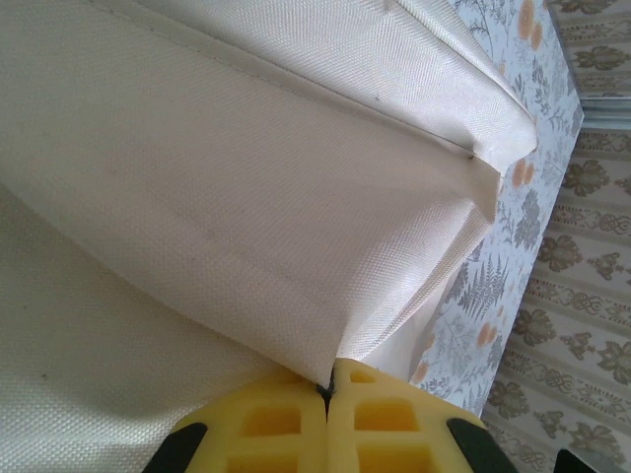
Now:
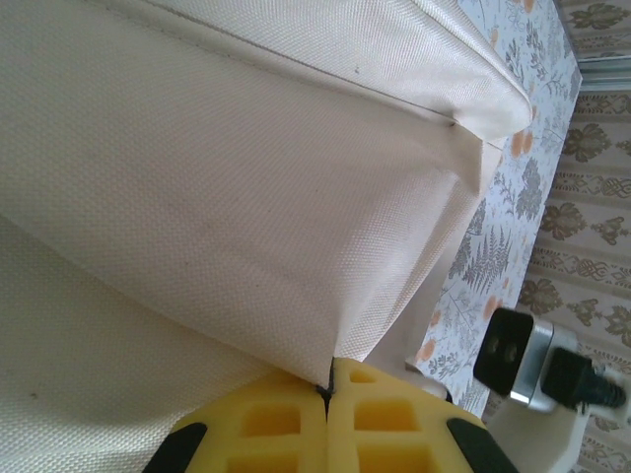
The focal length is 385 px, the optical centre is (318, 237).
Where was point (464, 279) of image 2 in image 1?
[460, 304]
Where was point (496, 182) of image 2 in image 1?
[497, 211]
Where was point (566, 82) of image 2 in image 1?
[568, 118]
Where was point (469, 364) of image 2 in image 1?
[460, 390]
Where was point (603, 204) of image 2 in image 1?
[600, 239]
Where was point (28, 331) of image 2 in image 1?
[45, 325]
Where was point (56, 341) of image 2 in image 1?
[71, 336]
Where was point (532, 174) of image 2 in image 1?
[532, 205]
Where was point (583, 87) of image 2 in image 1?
[584, 124]
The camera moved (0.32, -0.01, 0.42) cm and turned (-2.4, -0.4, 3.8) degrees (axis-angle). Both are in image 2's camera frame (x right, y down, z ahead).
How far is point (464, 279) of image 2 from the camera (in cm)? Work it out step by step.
Match in image 1: (460, 304)
Lens distortion: small
With the camera's turn undone = (460, 304) rotated by (2.4, 0.4, -3.8) degrees = (466, 278)
Parallax in x = 466 − 464 = 2 px, too small to triangulate
Depth by eye ≈ 47.1 cm
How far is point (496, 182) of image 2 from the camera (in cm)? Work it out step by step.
Match in image 1: (497, 211)
Lens distortion: small
With the camera's turn undone = (497, 211) rotated by (2.4, 0.4, -3.8) degrees = (498, 183)
Parallax in x = 498 − 496 = 2 px, too small to triangulate
Depth by eye ≈ 46.9 cm
